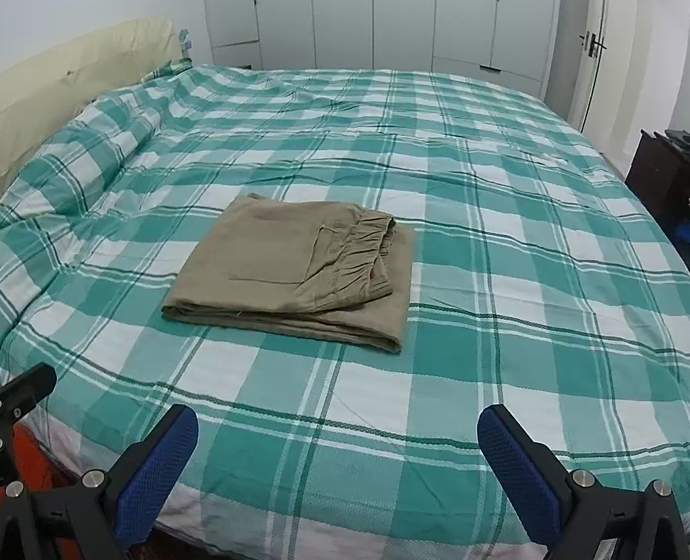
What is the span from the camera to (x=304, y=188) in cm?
58.4

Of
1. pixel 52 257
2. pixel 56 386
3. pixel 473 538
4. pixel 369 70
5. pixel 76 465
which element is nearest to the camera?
pixel 473 538

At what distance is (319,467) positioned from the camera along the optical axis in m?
0.243

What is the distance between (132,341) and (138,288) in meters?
0.106

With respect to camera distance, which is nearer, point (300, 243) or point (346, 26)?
point (300, 243)

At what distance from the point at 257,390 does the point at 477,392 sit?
0.736 ft

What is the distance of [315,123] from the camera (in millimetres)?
843

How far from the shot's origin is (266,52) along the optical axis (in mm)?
1855

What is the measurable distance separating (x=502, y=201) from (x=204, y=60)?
2.261 meters

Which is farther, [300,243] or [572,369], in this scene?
[300,243]

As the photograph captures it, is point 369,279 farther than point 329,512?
Yes

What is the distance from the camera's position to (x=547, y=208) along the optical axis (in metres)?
0.547

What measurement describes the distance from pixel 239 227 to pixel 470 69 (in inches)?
81.82

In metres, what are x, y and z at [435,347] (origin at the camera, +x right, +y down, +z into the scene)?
(0.100, 0.074, 0.352)

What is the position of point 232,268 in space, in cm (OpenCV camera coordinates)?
(-14.8, -1.6, 41.8)

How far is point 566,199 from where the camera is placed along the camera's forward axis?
574 mm

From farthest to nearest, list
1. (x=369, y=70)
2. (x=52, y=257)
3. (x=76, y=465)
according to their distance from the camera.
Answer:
(x=369, y=70) → (x=52, y=257) → (x=76, y=465)

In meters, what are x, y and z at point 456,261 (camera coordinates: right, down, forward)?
(0.157, -0.027, 0.449)

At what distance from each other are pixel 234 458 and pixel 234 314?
0.178m

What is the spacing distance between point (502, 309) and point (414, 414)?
7.42 inches

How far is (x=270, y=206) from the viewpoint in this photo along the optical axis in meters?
0.503

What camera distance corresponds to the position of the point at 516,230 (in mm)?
499

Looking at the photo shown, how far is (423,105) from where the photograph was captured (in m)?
0.939
